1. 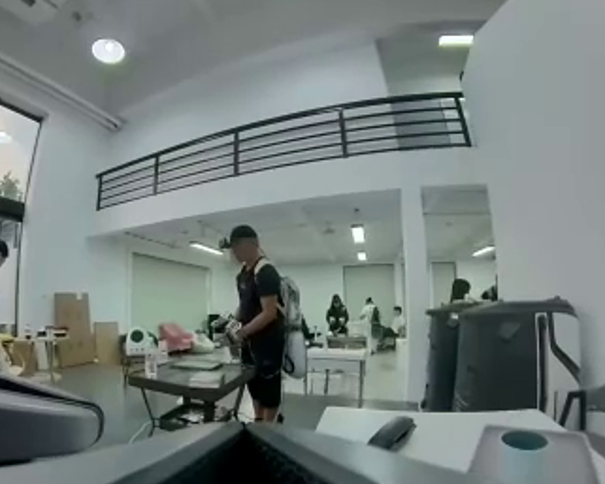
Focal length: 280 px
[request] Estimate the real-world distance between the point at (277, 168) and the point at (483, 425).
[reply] 3.44 metres.
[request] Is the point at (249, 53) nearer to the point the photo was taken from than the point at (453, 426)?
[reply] No.
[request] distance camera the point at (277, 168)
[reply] 3.68 metres.
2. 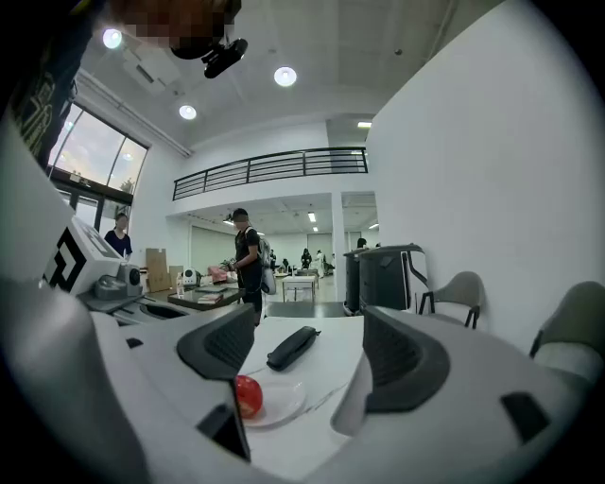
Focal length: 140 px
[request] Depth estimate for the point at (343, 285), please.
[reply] 2.79 metres.
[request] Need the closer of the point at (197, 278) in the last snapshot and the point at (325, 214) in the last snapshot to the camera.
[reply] The point at (197, 278) in the last snapshot.
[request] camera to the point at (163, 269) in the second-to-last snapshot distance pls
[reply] 6.39 metres.
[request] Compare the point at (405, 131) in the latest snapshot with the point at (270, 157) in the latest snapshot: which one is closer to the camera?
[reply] The point at (405, 131) in the latest snapshot.
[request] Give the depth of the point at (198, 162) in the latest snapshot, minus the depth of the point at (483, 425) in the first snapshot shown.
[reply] 3.16 metres.
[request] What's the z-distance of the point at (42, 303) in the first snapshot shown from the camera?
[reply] 3.35 metres.
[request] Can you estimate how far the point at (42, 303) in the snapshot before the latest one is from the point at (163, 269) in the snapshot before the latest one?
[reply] 3.15 metres.
